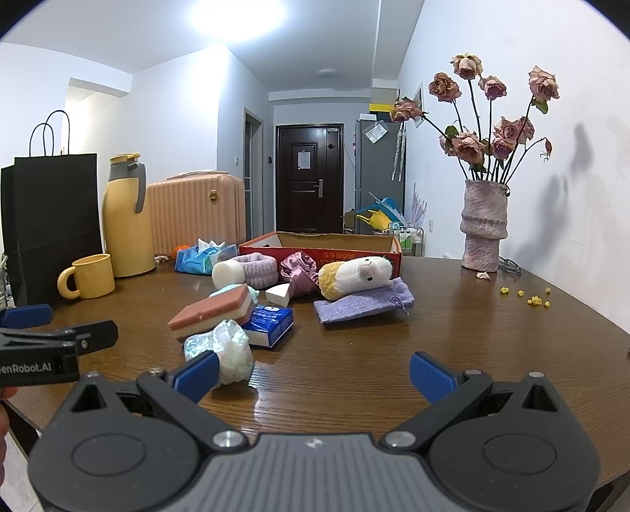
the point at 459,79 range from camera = 1.13 m.
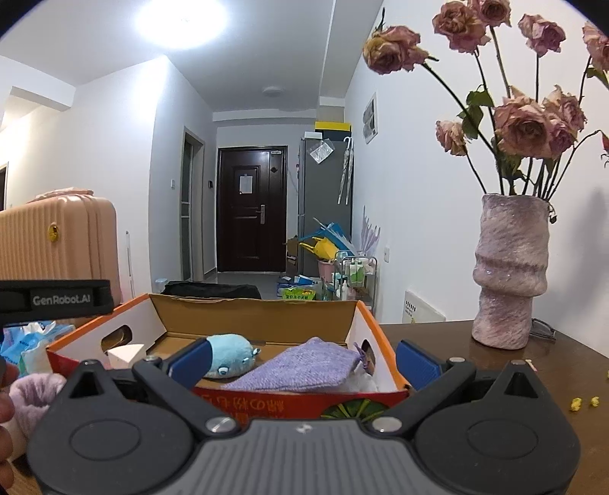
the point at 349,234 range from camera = 2.93 m.
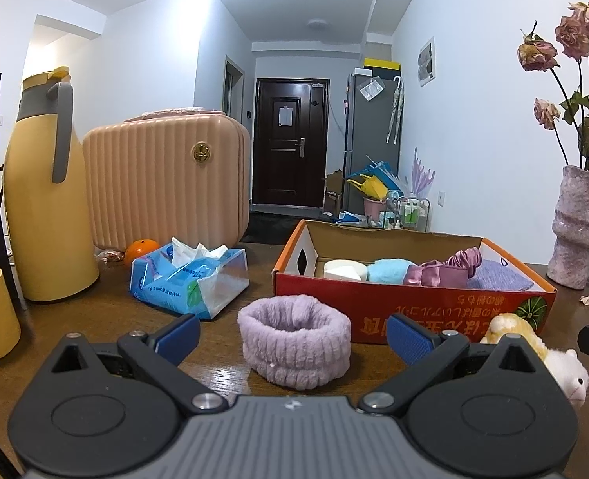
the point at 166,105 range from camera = 2.39 m.
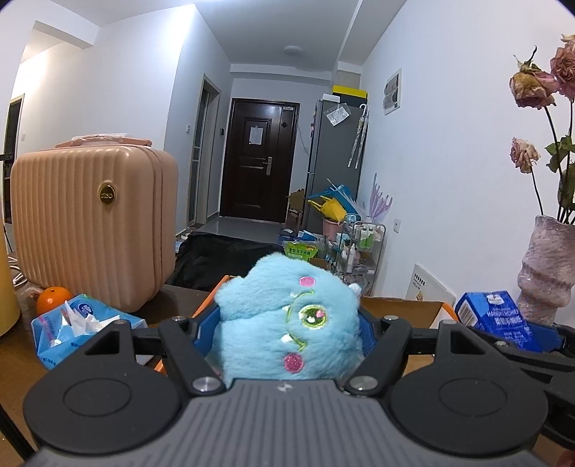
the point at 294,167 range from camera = 4.44 m.
